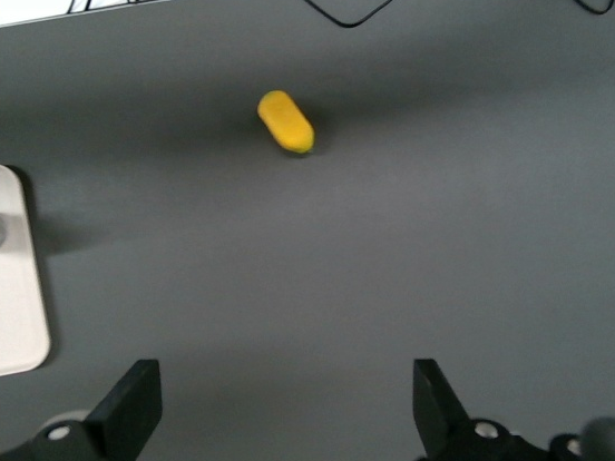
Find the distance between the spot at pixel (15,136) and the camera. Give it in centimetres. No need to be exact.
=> Roughly 55 cm.
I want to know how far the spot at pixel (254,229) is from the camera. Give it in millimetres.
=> The depth is 562 mm.
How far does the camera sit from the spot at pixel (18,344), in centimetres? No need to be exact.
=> I'd estimate 55 cm.
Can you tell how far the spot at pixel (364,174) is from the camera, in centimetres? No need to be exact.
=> The spot at pixel (364,174) sits about 57 cm away.
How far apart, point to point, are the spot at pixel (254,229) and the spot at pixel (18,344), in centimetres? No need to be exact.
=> Somewhere around 34 cm.
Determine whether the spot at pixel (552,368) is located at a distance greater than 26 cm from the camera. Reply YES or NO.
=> YES.
